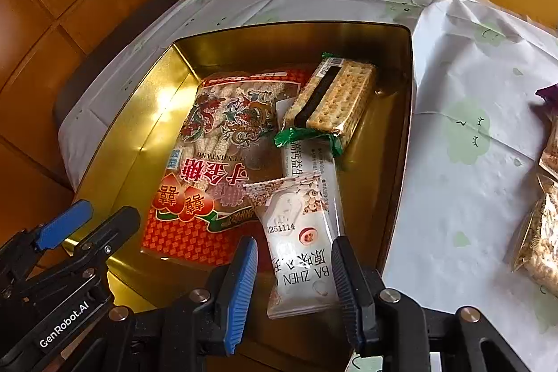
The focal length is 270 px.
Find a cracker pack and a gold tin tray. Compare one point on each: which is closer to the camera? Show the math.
Cracker pack: pixel (336, 99), depth ≈ 20.1 cm
Gold tin tray: pixel (131, 144), depth ≈ 27.2 cm
Depths: 20.1 < 27.2
Closer to the camera: cracker pack
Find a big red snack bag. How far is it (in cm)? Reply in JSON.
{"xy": [215, 166], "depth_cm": 23.0}
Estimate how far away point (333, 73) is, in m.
0.219
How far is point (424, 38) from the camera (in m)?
0.248
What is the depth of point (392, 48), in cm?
21.7
